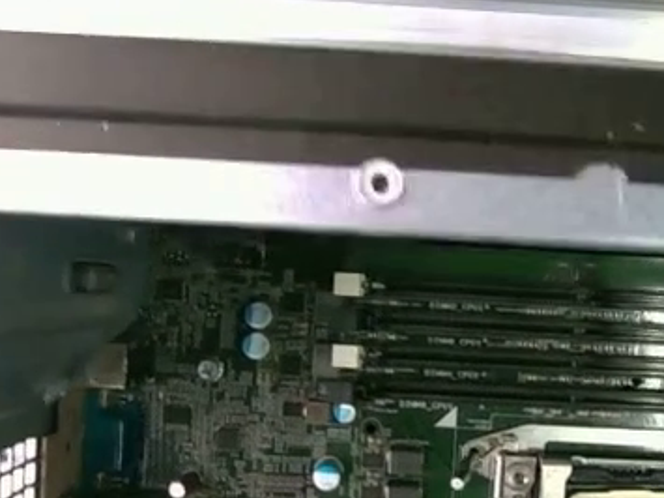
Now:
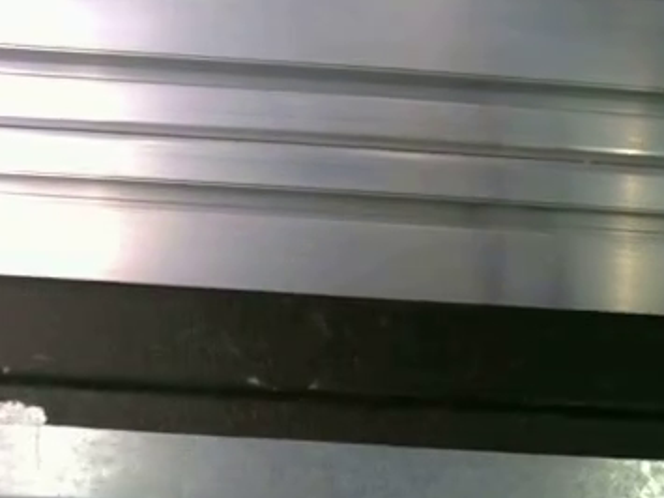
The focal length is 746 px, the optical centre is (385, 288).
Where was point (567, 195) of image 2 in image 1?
out of view
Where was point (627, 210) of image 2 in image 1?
out of view
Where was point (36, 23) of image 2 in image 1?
out of view
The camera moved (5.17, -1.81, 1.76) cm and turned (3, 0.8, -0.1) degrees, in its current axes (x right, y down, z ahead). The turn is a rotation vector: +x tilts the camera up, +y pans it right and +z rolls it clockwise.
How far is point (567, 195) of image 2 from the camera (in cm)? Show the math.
Match in image 1: out of view, so can't triangulate
Depth ≈ 24.2 cm
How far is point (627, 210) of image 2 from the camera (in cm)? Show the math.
Match in image 1: out of view, so can't triangulate
Depth ≈ 24.3 cm
